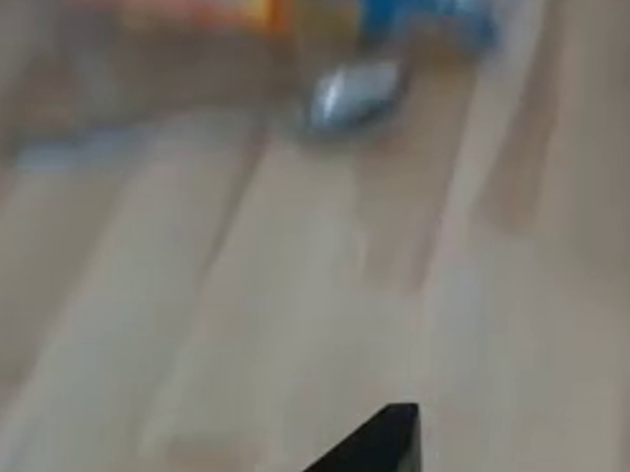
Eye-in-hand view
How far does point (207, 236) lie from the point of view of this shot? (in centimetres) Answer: 37.3 centimetres
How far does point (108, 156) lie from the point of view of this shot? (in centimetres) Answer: 39.9 centimetres
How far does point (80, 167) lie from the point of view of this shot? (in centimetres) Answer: 39.5 centimetres
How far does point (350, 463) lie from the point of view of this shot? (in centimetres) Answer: 8.6 centimetres
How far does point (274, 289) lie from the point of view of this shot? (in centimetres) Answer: 35.7 centimetres
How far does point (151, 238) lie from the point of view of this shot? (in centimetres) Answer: 37.1 centimetres
